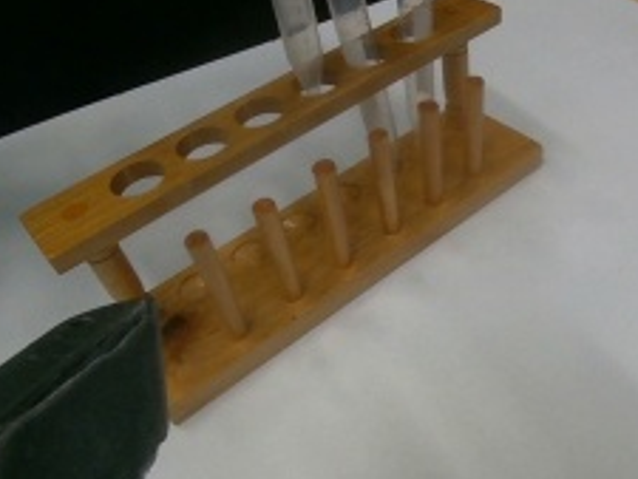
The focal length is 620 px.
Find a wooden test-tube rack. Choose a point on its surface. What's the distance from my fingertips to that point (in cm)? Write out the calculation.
Where the fingertips would meet: at (450, 321), depth ≈ 11.2 cm
Wooden test-tube rack: at (262, 284), depth ≈ 29.7 cm
Ahead = object depth - fingertip depth = 29.7 - 11.2 = 18.5 cm
Right of the fingertips ≈ -7.6 cm
Down from the fingertips ≈ -0.7 cm
Total distance = √(ahead² + right² + down²) = √(18.5² + (-7.6)² + (-0.7)²) = 20.0 cm
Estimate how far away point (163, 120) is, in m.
0.43
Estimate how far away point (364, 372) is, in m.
0.28
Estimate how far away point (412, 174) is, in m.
0.34
